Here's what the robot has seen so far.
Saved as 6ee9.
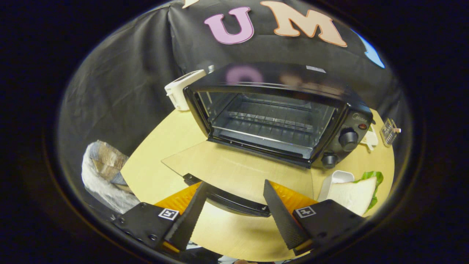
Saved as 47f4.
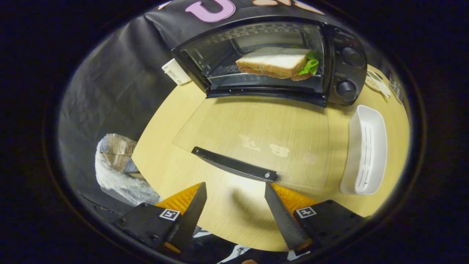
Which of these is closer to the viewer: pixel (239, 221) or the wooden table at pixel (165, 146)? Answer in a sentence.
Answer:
It looks like pixel (239, 221) is nearer.
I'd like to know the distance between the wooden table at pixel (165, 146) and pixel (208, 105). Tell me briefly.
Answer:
About 18.9 cm.
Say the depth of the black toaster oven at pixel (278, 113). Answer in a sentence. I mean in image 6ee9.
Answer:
The camera is 32.3 cm from the black toaster oven at pixel (278, 113).
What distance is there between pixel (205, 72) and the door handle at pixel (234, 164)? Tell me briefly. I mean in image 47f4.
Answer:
Looks like 23.8 cm.
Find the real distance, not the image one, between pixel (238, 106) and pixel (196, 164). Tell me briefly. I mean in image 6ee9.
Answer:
Somewhere around 23.6 cm.
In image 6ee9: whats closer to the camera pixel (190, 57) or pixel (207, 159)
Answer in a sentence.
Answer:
Pixel (207, 159) is nearer the lens.
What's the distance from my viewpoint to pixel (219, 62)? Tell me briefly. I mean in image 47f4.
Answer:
Maybe 26.0 cm.
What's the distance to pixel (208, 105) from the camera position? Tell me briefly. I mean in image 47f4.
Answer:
Around 30.4 cm.
